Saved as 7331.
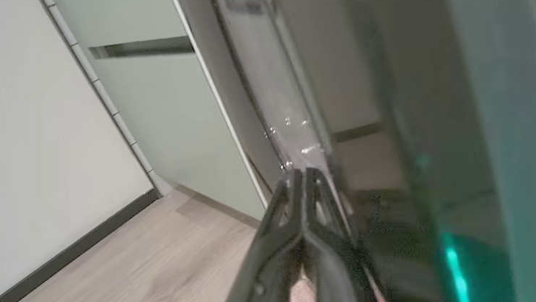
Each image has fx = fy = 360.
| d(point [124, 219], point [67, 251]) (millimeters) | 174 |
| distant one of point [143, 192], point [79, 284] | point [143, 192] |
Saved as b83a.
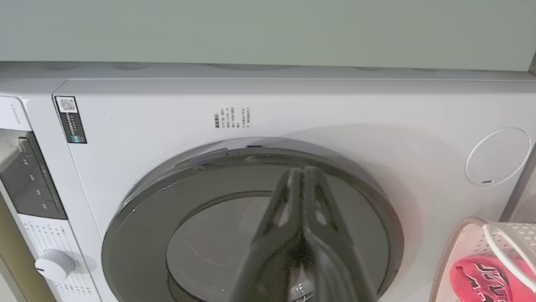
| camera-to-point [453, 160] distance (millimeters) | 543 |
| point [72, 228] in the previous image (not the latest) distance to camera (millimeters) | 1071 |
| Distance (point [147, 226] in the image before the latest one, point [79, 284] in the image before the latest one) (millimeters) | 226 |
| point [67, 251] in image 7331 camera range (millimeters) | 1072 |
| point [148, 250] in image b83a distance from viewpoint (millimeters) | 575 |
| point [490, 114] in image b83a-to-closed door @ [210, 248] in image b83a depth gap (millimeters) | 125 |
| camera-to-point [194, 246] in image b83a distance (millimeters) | 616 |
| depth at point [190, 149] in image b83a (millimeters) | 510 |
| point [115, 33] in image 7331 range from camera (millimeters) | 768 |
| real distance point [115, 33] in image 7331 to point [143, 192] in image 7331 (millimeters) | 580 |
